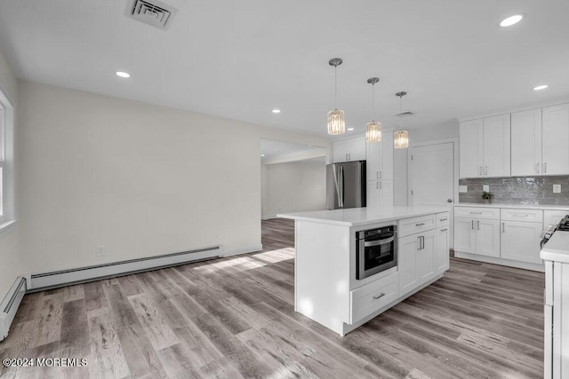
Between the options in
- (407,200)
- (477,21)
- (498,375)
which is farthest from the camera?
(407,200)

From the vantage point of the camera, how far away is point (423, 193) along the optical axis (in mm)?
5266

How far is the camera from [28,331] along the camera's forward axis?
213 centimetres

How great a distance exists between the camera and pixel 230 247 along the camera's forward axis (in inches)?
180

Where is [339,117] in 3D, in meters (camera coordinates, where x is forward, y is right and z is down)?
(2.52, 0.52, -0.68)

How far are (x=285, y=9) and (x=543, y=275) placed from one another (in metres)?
4.41

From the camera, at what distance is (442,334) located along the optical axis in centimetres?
207

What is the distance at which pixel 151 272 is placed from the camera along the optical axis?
363 centimetres

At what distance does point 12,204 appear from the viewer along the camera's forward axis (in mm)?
2691

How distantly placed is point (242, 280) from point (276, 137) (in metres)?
2.90

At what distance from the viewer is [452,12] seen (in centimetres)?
183

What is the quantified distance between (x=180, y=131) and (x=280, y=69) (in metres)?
2.06

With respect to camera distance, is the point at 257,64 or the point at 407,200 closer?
the point at 257,64

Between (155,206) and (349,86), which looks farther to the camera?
(155,206)

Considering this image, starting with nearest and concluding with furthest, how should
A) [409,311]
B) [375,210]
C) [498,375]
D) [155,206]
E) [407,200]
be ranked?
[498,375] < [409,311] < [375,210] < [155,206] < [407,200]

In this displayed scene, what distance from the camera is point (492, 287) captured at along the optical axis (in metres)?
3.08

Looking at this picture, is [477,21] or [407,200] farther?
[407,200]

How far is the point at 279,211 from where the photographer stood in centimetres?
1106

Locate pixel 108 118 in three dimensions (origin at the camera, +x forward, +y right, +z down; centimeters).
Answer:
(343, -227, -91)

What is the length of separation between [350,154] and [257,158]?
7.31 feet

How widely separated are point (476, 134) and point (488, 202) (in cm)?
115

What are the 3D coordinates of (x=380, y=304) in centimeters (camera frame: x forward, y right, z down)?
(226, 82, 98)

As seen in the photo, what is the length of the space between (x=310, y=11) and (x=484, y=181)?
172 inches
